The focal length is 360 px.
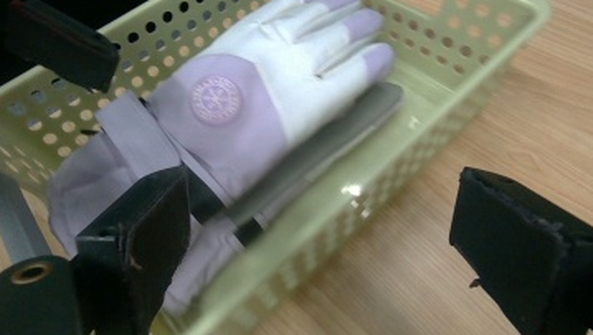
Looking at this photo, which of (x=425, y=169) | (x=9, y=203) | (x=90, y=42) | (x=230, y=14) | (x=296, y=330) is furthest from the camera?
(x=230, y=14)

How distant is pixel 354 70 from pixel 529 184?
13.7 centimetres

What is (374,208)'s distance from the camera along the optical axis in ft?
0.722

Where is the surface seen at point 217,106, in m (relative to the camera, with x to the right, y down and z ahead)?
(-0.046, -0.035, 0.206)

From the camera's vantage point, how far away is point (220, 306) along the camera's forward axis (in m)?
0.134

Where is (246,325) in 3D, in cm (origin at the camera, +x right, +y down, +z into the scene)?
(-2.6, 8.2, 18.4)

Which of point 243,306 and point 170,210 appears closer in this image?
point 170,210

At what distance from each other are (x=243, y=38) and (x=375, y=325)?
19.0cm

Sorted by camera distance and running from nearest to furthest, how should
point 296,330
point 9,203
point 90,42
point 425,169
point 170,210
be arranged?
point 170,210
point 90,42
point 9,203
point 296,330
point 425,169

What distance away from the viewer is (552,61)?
29.1cm

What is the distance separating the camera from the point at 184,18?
0.900 ft

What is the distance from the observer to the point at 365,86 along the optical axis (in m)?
0.228

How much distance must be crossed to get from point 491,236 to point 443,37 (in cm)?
21.8

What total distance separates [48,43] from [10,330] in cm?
13.4

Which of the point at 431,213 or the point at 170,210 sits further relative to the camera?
the point at 431,213

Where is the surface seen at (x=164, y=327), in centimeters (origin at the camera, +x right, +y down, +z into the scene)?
(-7.6, 9.2, 20.2)

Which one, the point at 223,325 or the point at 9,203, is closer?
the point at 223,325

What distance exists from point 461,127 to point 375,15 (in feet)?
0.323

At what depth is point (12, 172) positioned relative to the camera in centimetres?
19.6

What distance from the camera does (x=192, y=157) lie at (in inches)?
7.61

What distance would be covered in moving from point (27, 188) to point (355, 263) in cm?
19.7

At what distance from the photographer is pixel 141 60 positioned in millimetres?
270

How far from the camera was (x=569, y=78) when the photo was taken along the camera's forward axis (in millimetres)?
280
